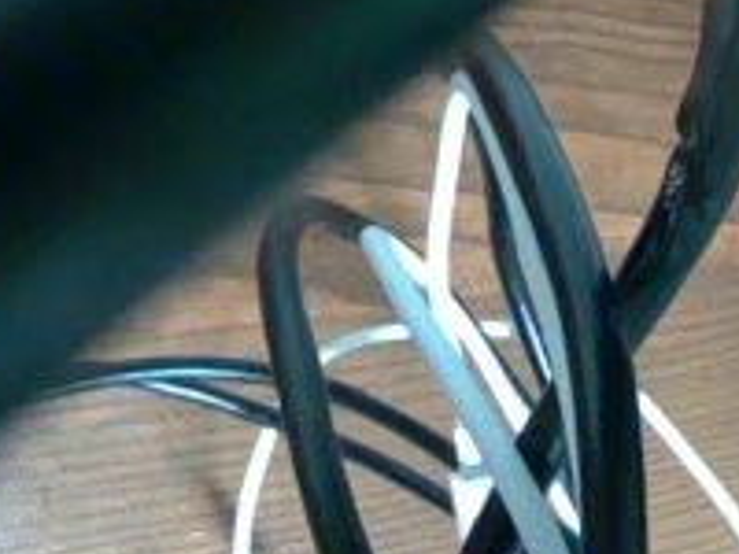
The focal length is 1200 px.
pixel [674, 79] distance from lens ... 16 inches.
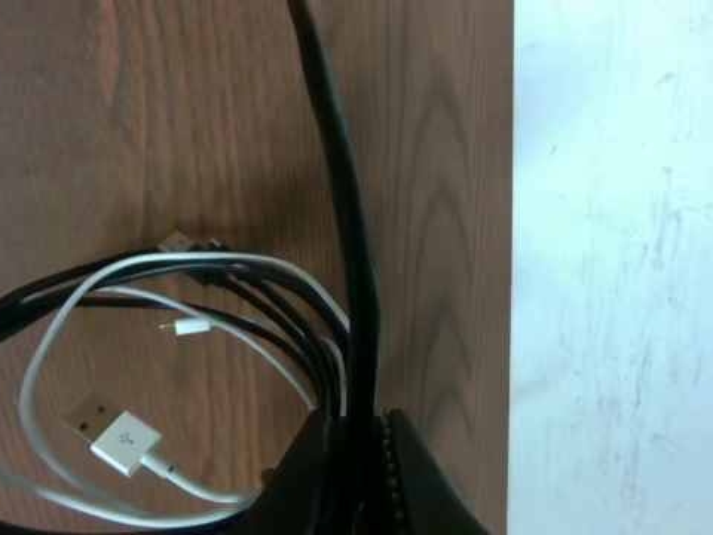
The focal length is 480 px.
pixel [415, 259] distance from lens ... 17 inches.
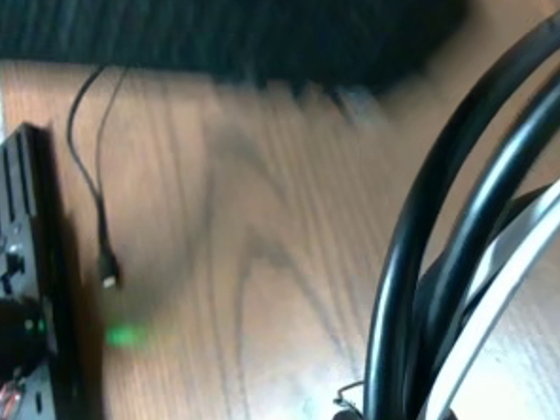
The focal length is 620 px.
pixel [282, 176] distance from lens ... 16 inches.
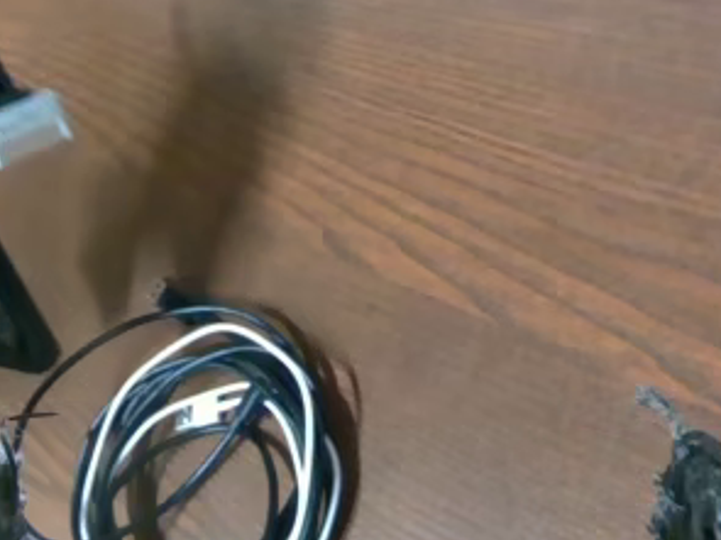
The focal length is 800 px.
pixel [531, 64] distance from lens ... 16 inches.
